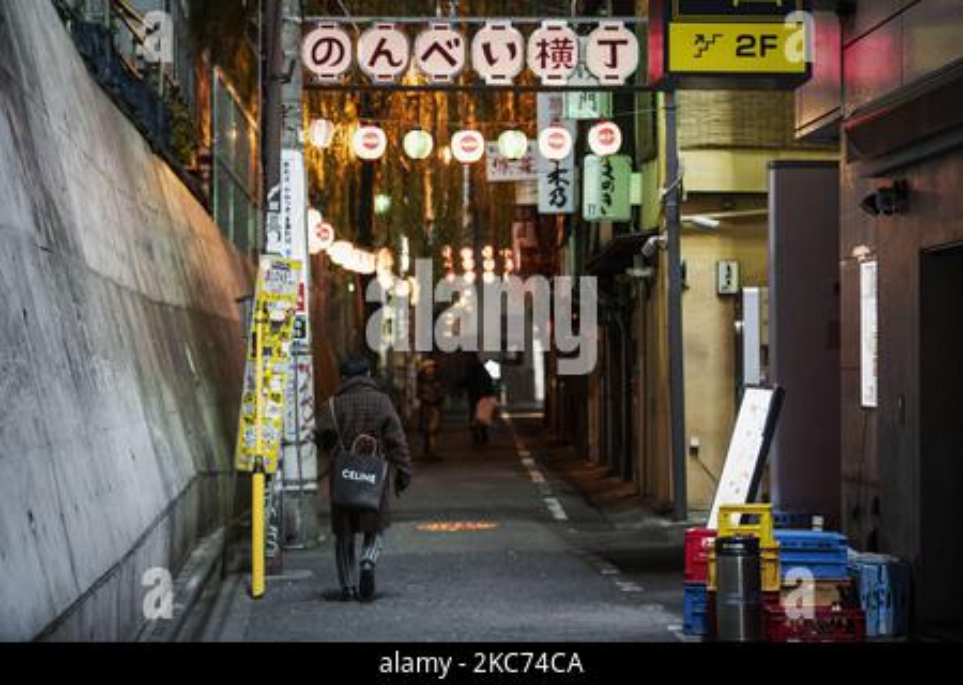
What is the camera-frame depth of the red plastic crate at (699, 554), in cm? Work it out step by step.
Edges: (700, 525), (697, 583)
Real size across the line of sight ≈ 42.2 cm
Size in the image = √((700 − 697)² + (583 − 525)²) = 58 px
Focal length ≈ 1670 px
Distance = focal length × real size ÷ size in the image = 1670 × 42.2 ÷ 58 = 1215.1 cm
